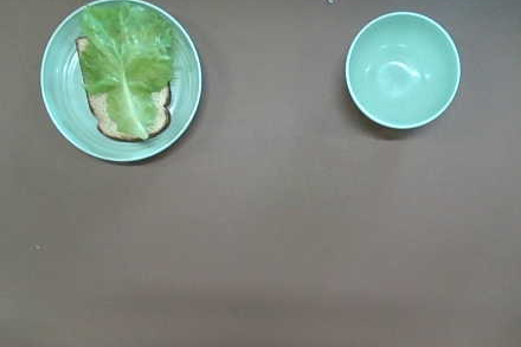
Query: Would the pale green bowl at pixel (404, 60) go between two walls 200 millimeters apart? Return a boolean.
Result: true
